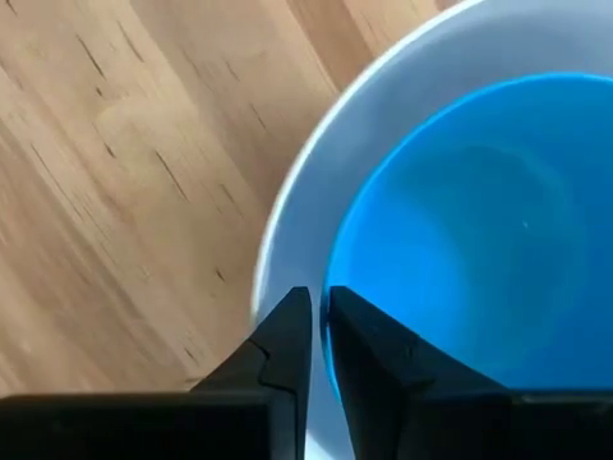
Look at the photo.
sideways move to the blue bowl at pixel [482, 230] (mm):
61 right
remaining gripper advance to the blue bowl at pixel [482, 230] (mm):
45
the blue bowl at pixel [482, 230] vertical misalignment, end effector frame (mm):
5 up
